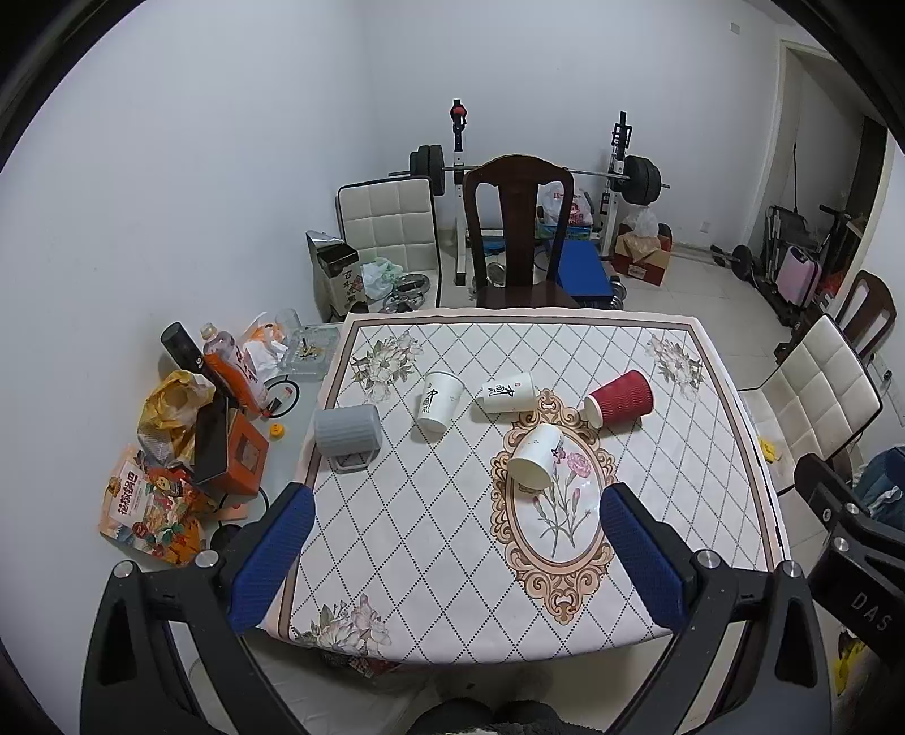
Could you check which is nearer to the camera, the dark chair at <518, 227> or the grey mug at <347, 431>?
the grey mug
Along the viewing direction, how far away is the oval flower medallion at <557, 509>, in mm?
507 mm
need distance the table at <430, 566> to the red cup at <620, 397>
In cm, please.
41.3 cm
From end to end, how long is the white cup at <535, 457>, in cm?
11.2 cm
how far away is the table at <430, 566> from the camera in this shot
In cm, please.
46.5 cm
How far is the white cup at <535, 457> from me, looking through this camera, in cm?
49.3 cm
